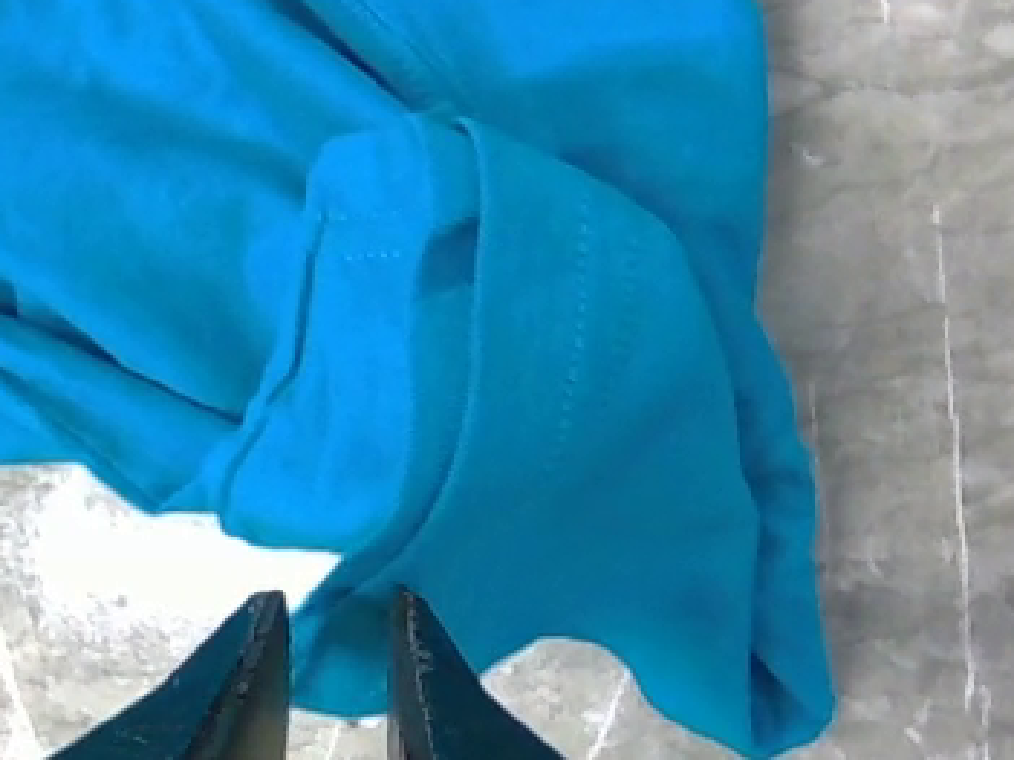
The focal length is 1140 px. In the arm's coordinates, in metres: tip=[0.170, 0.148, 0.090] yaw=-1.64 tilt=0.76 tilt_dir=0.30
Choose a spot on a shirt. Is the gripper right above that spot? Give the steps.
Shirt: at (527, 371)
Where the gripper would land: (380, 589)
Error right in the image: about 0.019 m
Error up in the image: about 0.031 m
Image right, in the arm's axes = (cos(yaw), sin(yaw)) = (cos(-1.64), sin(-1.64)) = (-0.069, -0.998)
Image up, in the arm's axes = (-sin(yaw), cos(yaw)) = (0.998, -0.069)
Move = error right * image right + error up * image up = 0.019 * (-0.069, -0.998) + 0.031 * (0.998, -0.069) = (0.030, -0.021) m
Target = tip + move = (0.170, 0.148) + (0.030, -0.021) = (0.200, 0.127) m
Length of the move = sqrt(0.030^2 + (-0.021)^2) = 0.037 m
Lined up (within 0.02 m)? 0.037 >= 0.02, so no
